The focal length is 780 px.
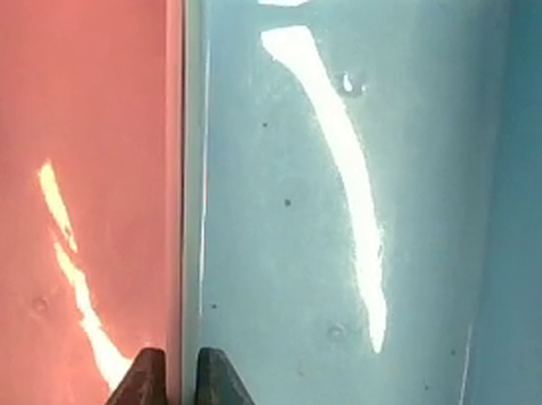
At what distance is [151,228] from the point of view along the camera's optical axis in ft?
0.59

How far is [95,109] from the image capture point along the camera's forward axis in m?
0.17

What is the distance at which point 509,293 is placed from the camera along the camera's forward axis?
17.9 cm

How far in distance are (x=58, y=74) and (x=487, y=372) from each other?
0.400ft

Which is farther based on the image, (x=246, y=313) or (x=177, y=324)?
(x=246, y=313)

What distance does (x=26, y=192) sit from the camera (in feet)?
0.58

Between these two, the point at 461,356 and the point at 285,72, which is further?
the point at 461,356

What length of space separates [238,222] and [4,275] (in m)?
0.06

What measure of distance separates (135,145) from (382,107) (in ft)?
0.19

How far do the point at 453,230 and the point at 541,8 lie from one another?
5.3 cm

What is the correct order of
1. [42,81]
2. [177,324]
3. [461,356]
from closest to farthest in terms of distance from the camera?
[177,324], [42,81], [461,356]

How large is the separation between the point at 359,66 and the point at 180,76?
68 millimetres

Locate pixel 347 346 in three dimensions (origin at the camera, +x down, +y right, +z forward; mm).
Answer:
(36, 19, 193)

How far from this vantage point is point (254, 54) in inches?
6.82

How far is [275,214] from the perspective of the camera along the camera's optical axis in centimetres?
18.4

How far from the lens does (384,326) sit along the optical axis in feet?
0.63

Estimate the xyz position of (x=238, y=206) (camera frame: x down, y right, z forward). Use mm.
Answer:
(1, -8, 182)

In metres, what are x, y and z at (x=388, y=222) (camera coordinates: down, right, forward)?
(0.005, 0.027, 0.187)

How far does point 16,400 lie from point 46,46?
8.6cm

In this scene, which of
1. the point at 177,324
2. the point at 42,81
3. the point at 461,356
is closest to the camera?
the point at 177,324

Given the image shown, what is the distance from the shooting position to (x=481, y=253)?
190mm

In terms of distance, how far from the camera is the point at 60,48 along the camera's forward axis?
0.17 metres
